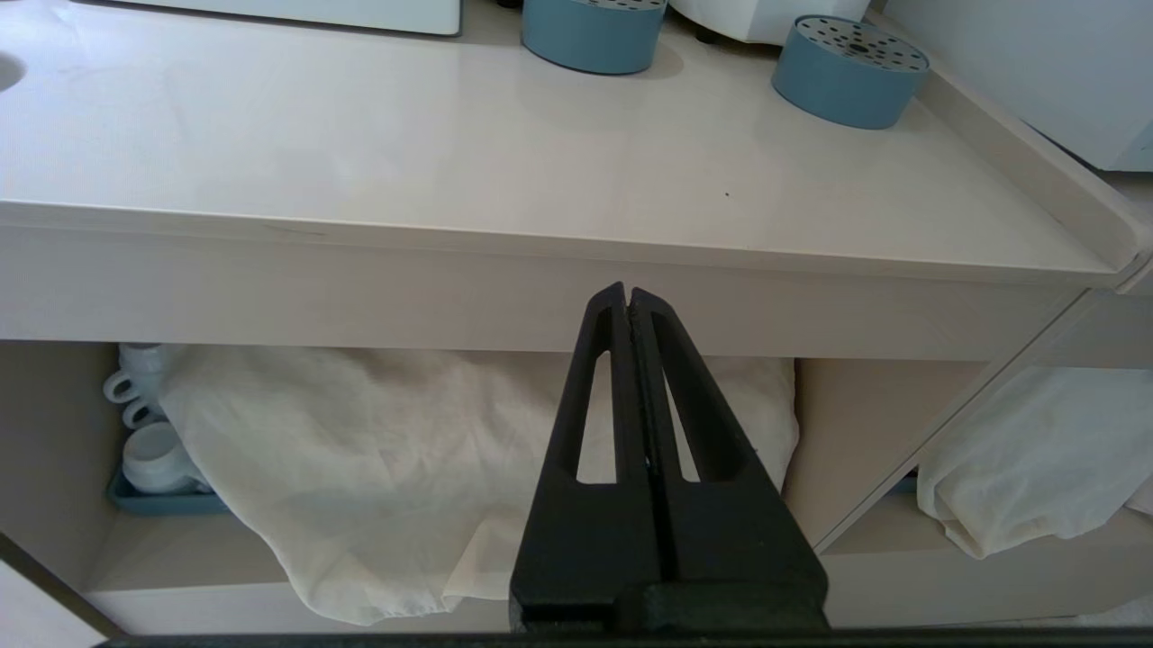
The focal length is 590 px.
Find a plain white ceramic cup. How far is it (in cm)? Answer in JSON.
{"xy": [162, 471], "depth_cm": 62.3}
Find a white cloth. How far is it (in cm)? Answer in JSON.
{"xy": [366, 451], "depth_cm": 61.9}
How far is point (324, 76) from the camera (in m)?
0.41
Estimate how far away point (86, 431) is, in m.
0.59
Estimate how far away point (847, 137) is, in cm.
48.4
